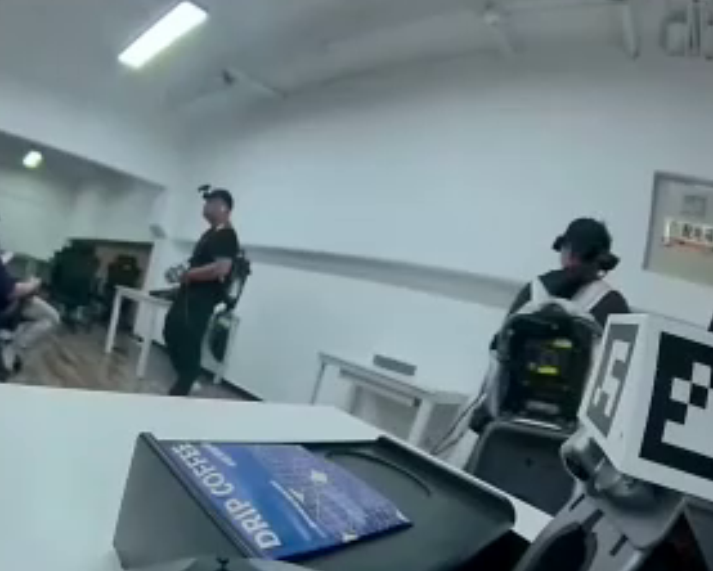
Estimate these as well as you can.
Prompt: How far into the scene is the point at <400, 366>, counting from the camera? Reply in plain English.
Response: From the lens, the point at <400, 366> is about 246.4 centimetres away.

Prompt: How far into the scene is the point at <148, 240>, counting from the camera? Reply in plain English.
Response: From the lens, the point at <148, 240> is about 463.2 centimetres away.

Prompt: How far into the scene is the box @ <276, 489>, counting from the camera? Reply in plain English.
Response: From the lens, the box @ <276, 489> is about 17.4 centimetres away.

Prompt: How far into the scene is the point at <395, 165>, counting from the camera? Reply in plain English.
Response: From the lens, the point at <395, 165> is about 308.5 centimetres away.

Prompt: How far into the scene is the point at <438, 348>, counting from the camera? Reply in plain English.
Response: From the lens, the point at <438, 348> is about 264.6 centimetres away.

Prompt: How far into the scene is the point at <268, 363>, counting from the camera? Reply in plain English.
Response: From the lens, the point at <268, 363> is about 333.0 centimetres away.

